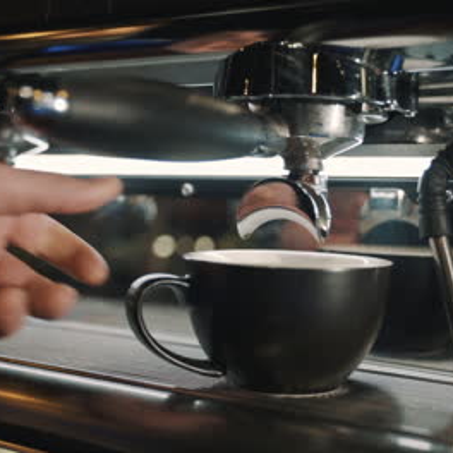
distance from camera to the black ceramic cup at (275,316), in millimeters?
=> 546
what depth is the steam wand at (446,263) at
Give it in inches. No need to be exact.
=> 23
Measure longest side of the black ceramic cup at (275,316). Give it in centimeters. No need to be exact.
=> 11
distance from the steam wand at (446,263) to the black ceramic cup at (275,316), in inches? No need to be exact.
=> 4
